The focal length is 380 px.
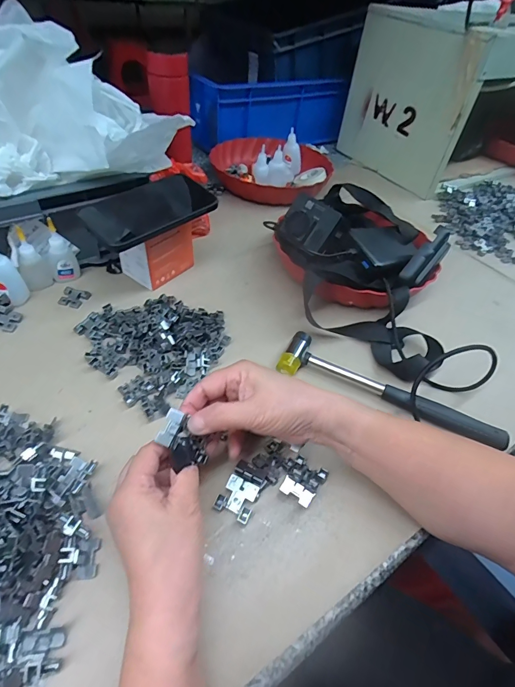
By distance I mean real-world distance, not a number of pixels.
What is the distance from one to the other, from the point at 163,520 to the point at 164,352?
0.227 m

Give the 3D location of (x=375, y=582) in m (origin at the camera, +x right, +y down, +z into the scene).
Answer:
(0.094, 0.191, 0.302)

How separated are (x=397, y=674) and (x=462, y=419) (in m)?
0.274

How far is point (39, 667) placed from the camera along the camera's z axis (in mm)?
241

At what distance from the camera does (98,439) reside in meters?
0.366

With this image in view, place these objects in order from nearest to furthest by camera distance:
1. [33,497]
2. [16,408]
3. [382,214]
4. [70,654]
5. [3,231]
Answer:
1. [70,654]
2. [33,497]
3. [16,408]
4. [3,231]
5. [382,214]

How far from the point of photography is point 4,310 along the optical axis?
1.507ft

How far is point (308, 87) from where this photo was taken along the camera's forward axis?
88.3 centimetres

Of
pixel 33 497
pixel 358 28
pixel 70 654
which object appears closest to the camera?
pixel 70 654

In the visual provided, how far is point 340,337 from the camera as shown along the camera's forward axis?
0.492m

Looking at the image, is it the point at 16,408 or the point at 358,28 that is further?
the point at 358,28

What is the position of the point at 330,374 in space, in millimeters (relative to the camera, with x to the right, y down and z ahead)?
(85, 37, 439)

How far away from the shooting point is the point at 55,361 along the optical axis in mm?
428

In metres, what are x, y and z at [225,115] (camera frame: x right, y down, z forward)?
(-0.071, -0.501, 0.829)

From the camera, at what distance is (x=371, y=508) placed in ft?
1.120

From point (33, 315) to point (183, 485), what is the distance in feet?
1.108

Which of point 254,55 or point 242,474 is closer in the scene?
point 242,474

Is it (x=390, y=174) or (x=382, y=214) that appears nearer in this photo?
(x=382, y=214)

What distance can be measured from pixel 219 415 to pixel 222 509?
93 millimetres

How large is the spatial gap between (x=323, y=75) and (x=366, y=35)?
0.382 ft

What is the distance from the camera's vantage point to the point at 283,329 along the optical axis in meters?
0.516

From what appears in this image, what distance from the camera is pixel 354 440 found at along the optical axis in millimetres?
311

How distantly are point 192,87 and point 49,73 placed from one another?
0.556m
